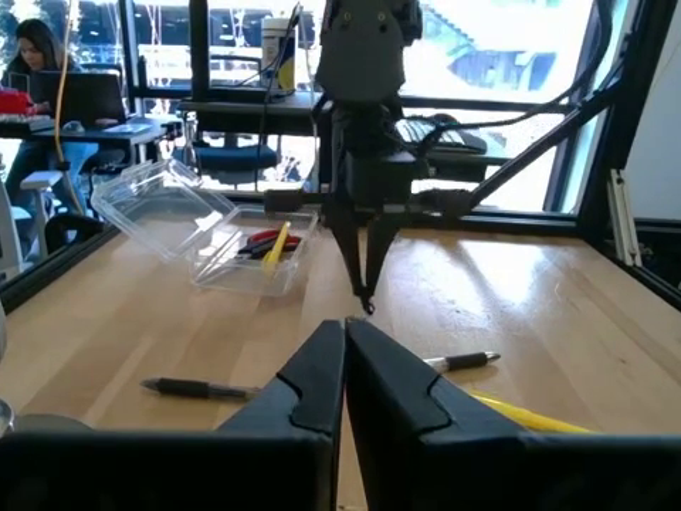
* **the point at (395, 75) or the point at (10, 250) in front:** the point at (395, 75)
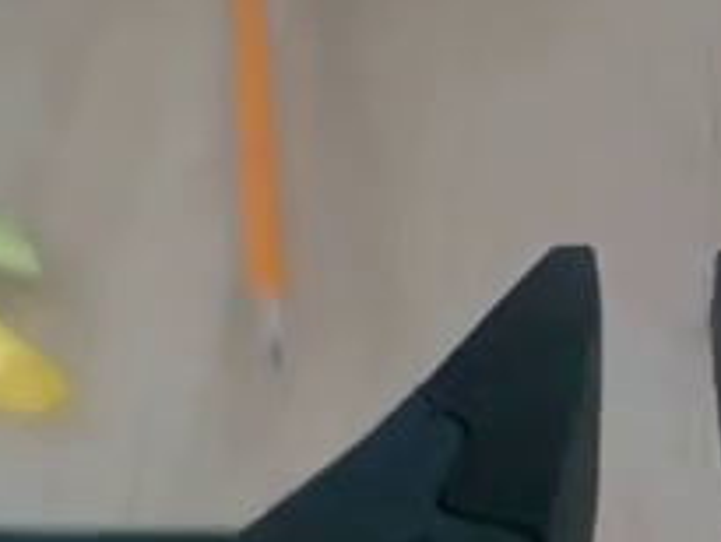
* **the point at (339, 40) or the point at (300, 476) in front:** the point at (300, 476)
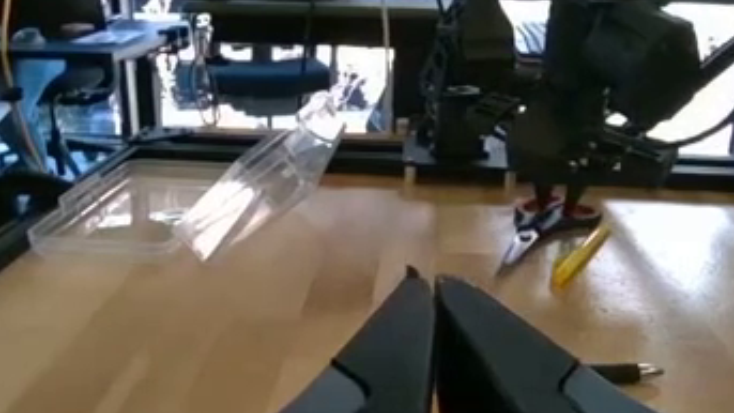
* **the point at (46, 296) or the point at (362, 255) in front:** the point at (46, 296)
